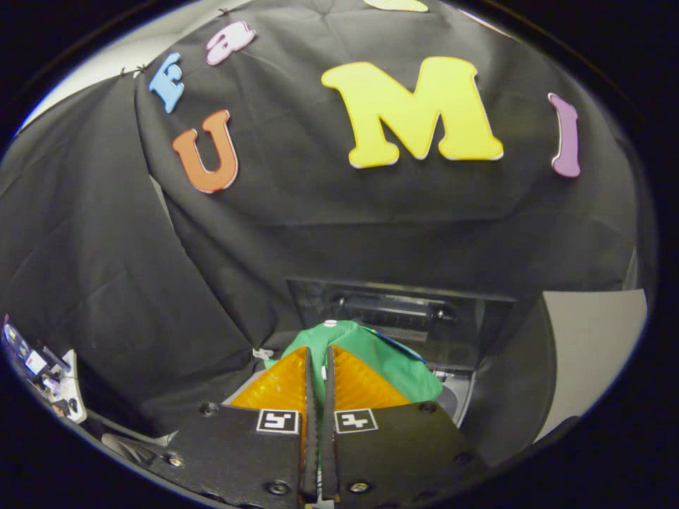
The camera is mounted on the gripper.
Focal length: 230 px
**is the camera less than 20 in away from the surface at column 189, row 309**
No.

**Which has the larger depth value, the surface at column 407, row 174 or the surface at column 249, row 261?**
The surface at column 249, row 261.

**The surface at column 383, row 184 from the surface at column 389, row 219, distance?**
4 in.

